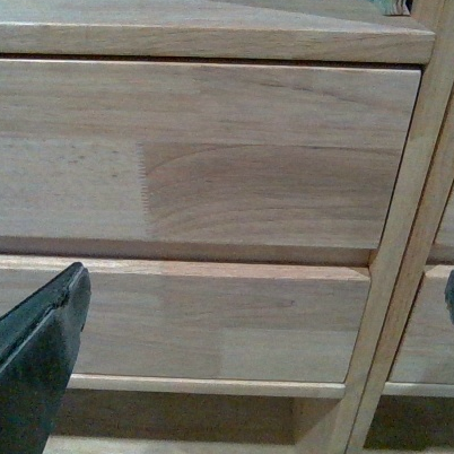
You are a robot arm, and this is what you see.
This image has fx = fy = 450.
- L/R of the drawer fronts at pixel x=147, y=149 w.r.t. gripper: left
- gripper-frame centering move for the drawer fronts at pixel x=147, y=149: 61 mm left; 57 mm down
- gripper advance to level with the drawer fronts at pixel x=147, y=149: 194 mm
